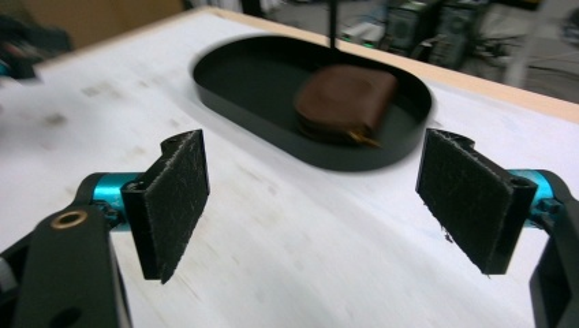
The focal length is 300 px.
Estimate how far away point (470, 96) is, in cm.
32.6
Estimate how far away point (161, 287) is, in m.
0.197
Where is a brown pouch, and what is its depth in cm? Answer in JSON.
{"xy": [344, 97], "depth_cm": 28.4}
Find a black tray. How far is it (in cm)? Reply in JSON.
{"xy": [251, 73], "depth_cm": 40.1}
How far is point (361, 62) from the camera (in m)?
0.343
